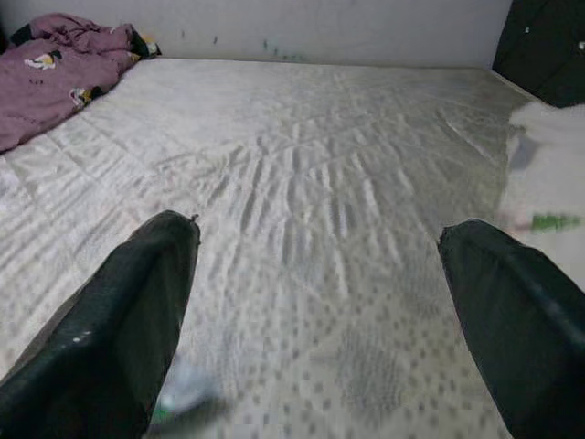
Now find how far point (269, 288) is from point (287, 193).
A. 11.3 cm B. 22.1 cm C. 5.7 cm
B. 22.1 cm
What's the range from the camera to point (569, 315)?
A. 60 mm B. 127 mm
A. 60 mm
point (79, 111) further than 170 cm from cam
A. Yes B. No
B. No
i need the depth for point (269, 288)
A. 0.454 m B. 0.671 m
A. 0.454 m
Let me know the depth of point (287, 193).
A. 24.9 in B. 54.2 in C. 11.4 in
A. 24.9 in
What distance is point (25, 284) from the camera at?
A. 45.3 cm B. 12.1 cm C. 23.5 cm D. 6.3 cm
A. 45.3 cm
